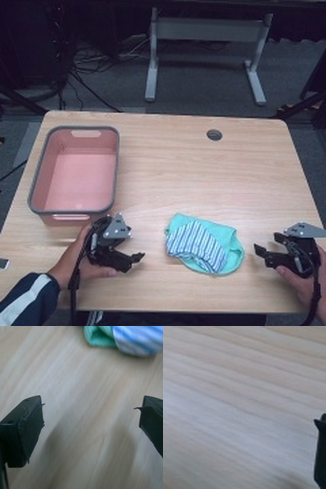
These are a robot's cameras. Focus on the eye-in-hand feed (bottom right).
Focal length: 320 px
distance from camera to the spot at pixel (271, 362) (centimeters): 14.3
distance from camera to the spot at pixel (245, 476) (centimeters): 11.8
distance from camera to the spot at pixel (234, 467) (centimeters): 11.9
distance from camera to the spot at pixel (298, 458) (centimeters): 12.3
distance from camera to the spot at pixel (172, 390) (centimeters): 13.3
distance from camera to the spot at pixel (279, 434) (centimeters): 12.7
camera-to-spot at pixel (286, 458) distance (centimeters): 12.2
